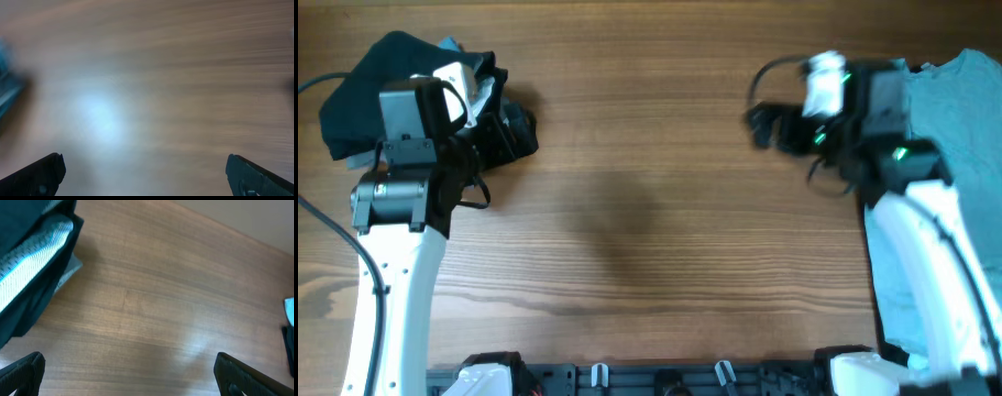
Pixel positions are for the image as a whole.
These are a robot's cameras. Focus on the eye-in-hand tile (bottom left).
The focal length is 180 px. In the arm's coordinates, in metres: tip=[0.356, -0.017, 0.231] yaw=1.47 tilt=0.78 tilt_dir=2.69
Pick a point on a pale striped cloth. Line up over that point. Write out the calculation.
Pale striped cloth: pixel (16, 282)
Going straight down, the gripper lands at: (84, 350)
Offset right in the picture ~ -0.089 m
Offset up in the picture ~ 0.070 m
Picture right, in the arm's axes = (cos(yaw), sin(yaw)) = (cos(1.47), sin(1.47)) = (0.101, 0.995)
Picture up, in the arm's axes = (-sin(yaw), cos(yaw)) = (-0.995, 0.101)
Move = offset right * picture right + offset up * picture up = -0.089 * (0.101, 0.995) + 0.070 * (-0.995, 0.101) = (-0.079, -0.081) m
Goal = tip + move = (0.356, -0.017) + (-0.079, -0.081) = (0.277, -0.098) m
Length of the move = sqrt((-0.079)**2 + (-0.081)**2) = 0.113 m
Lined up before the move (within 0.02 m)? 0.113 >= 0.02, so no
